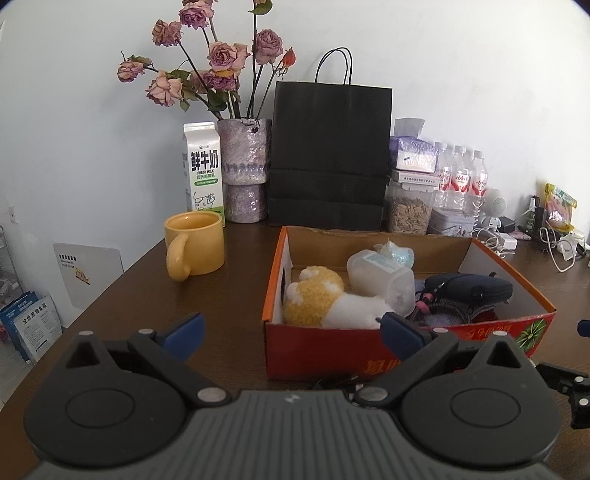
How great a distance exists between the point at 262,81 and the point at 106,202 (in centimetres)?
63.1

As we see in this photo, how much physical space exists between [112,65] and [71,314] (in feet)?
3.699

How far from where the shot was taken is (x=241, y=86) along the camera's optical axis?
59.3cm

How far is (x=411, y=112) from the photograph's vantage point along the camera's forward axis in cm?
59.7

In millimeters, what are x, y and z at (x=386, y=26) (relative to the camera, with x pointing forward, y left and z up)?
(508, -238, 562)

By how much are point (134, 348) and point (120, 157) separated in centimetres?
84.3

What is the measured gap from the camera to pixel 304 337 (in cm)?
20.5

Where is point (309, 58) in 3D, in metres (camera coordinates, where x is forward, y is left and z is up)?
(0.565, -0.041, 0.464)

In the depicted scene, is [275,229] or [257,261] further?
[275,229]

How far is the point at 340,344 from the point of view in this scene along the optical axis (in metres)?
0.206

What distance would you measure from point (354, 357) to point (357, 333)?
2.8 centimetres

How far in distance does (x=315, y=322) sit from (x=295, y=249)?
0.181m

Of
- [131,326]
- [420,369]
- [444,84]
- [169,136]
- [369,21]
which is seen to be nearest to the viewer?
[420,369]

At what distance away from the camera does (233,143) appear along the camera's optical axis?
0.550 m

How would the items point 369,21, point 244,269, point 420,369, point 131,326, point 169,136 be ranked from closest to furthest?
point 420,369
point 131,326
point 244,269
point 369,21
point 169,136

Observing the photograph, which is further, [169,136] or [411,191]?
[169,136]

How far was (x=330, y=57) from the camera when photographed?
1.822 feet

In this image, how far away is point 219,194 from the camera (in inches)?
22.54

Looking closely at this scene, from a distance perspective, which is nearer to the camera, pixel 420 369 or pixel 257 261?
pixel 420 369

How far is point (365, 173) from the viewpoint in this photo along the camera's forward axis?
0.562 metres

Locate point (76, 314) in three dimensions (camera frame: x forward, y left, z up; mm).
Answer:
(993, 1042, -328)

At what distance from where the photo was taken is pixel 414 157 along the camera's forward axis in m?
0.519

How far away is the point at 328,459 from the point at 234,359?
0.789 ft
